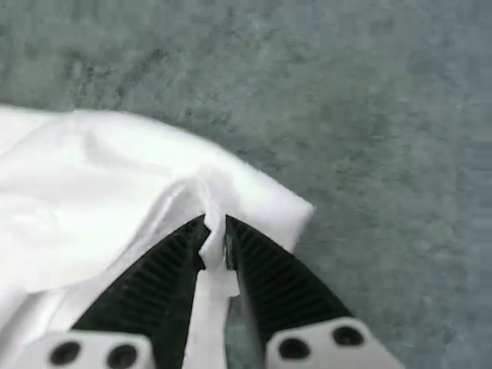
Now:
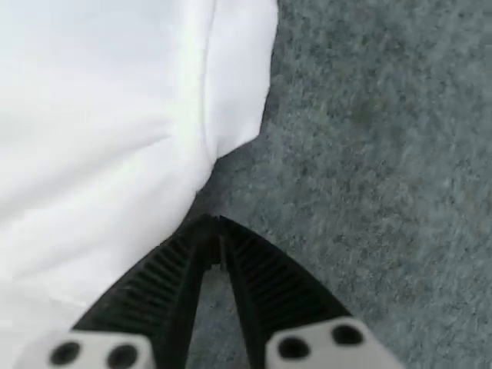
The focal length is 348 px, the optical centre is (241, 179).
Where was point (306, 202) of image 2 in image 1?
[380, 247]
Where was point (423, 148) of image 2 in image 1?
[458, 195]
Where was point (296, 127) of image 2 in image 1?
[363, 192]
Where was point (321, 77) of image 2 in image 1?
[374, 154]
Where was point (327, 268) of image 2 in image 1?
[406, 300]
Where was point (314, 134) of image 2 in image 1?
[377, 195]
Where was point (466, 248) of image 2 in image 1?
out of view
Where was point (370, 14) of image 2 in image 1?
[398, 108]
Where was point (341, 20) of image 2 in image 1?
[380, 115]
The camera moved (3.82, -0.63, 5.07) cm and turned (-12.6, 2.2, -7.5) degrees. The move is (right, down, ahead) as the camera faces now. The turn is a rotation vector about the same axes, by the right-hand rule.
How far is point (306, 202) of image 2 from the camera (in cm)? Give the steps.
Same point in image 1: (380, 247)
Lens distortion: small
With the camera's turn undone = (380, 247) rotated by (12.6, -2.2, 7.5) degrees = (357, 185)
Disparity in x = 357 - 306 = 51 px
Pixels from centre = 357 - 241 = 116 px
Depth = (focal length · move right - pixels from centre · move ahead) / disparity = (348 · 3.82 - 116 · 5.07) / 51 = (1329.36 - 588.12) / 51 = 741.24 / 51 = 14.5 cm
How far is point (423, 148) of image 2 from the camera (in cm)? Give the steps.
Same point in image 1: (458, 195)
Lens distortion: small
With the camera's turn undone = (458, 195) rotated by (12.6, -2.2, 7.5) degrees = (442, 146)
Disparity in x = 442 - 423 = 19 px
Pixels from centre = 442 - 241 = 201 px
Depth = (focal length · move right - pixels from centre · move ahead) / disparity = (348 · 3.82 - 201 · 5.07) / 19 = (1329.36 - 1019.07) / 19 = 310.29 / 19 = 16.3 cm
